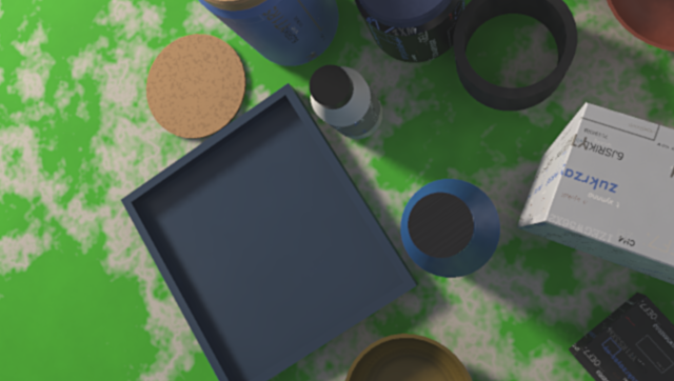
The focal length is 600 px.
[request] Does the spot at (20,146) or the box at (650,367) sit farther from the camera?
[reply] The spot at (20,146).
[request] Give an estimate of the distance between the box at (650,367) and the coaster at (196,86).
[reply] 440 mm.
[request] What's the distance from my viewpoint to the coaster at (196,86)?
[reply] 557 mm.
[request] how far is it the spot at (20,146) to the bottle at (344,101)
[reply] 359 mm.
